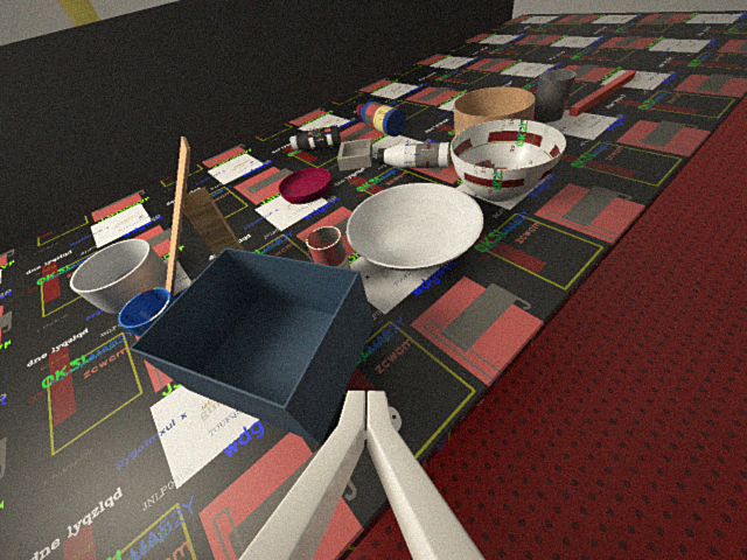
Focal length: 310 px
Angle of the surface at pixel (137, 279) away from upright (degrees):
0°
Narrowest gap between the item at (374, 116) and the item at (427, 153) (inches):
3.9 inches
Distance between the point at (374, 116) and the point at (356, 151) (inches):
4.0 inches
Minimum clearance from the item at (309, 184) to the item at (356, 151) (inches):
1.4 inches
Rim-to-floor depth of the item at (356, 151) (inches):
0.6 inches
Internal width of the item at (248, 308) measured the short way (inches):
5.3 inches
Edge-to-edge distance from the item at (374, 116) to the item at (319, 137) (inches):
2.7 inches
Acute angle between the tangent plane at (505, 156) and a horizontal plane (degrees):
53°
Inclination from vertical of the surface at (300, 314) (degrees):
89°
